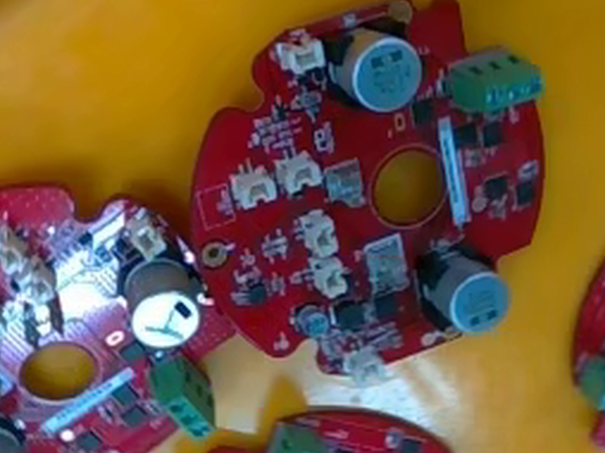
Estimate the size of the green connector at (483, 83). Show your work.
Physical span ~ 2.0 cm
Endpoints: (450, 95), (536, 67)
Span in the image = sqrt((536 - 450)**2 + (95 - 67)**2) = 90 px
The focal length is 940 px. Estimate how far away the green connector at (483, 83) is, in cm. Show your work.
Depth = focal length * physical span / span in the image = 940 * 2.0 / 90 = 20.9 cm
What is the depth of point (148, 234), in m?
0.211
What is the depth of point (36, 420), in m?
0.237
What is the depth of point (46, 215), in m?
0.212
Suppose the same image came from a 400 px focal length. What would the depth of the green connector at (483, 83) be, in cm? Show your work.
Depth = focal length * physical span / span in the image = 400 * 2.0 / 90 = 8.9 cm
